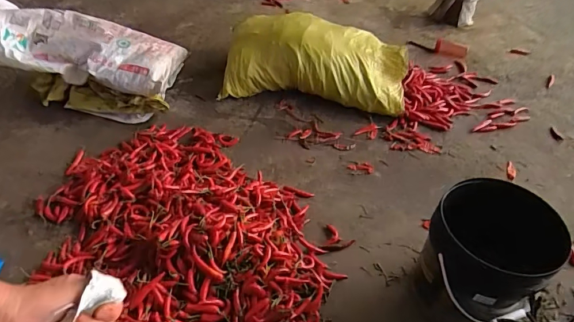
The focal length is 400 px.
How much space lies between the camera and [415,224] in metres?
1.362

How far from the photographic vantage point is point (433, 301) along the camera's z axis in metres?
1.135

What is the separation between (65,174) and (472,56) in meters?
2.157

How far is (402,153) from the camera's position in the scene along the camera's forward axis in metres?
1.639

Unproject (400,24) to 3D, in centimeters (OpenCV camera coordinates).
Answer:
(72.4, -87.2, 259.5)

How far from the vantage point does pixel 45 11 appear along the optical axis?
5.548ft

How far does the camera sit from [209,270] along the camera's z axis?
3.562 feet

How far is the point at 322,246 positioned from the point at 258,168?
0.404 metres

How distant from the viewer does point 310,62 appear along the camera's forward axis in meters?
1.705

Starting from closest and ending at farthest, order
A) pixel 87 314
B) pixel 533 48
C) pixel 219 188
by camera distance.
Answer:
pixel 87 314
pixel 219 188
pixel 533 48

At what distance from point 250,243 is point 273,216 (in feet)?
0.533

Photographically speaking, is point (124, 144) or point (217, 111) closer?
point (124, 144)

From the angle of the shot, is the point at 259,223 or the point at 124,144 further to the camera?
the point at 124,144

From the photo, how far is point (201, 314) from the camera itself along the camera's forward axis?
105.2cm

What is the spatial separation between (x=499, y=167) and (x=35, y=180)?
70.06 inches

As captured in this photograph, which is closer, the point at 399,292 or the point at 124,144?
the point at 399,292

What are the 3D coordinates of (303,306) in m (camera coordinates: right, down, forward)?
(0.047, 0.412, 1.120)

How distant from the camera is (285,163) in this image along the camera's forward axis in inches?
61.10

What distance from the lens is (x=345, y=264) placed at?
1252 mm

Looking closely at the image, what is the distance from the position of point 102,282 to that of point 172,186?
0.994 m

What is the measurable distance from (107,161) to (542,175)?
1.672m

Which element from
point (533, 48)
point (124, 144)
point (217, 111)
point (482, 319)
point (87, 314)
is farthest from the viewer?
point (533, 48)

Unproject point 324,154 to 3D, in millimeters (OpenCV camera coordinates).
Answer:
(151, -26, 1615)
